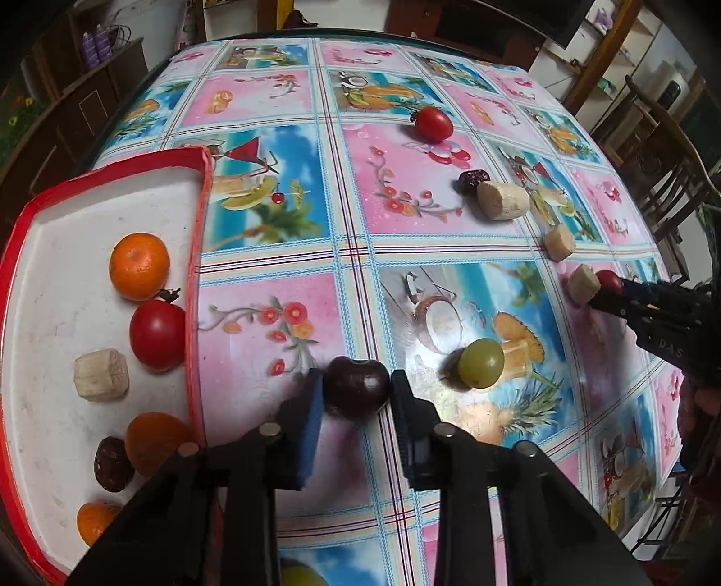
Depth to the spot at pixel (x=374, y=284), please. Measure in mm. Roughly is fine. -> Roughly 150 mm
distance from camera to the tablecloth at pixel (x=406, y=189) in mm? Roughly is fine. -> Roughly 180 mm
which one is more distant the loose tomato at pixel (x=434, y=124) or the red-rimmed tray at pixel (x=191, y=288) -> The loose tomato
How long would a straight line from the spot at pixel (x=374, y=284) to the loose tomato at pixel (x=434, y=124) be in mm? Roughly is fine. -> Roughly 153 mm
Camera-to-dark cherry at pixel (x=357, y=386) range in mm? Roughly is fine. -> Roughly 108 mm
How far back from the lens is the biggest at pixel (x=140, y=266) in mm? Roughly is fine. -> Roughly 104 mm
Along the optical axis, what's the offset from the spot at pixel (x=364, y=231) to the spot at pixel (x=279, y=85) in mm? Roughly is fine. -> Roughly 60 mm
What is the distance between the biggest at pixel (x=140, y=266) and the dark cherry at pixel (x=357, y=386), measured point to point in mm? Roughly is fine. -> Roughly 118 mm
